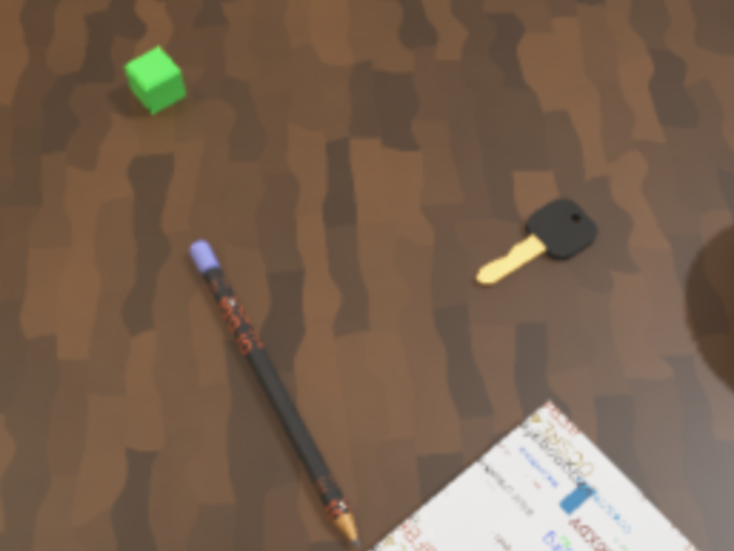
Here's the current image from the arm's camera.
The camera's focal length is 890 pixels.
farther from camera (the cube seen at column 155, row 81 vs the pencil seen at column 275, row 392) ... The cube
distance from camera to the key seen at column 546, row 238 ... 35 centimeters
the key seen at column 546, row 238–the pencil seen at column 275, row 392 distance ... 12 centimeters
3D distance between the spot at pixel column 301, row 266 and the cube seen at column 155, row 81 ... 10 centimeters
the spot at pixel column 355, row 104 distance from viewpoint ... 39 centimeters
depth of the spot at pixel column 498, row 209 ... 37 centimeters
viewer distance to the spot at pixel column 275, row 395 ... 32 centimeters
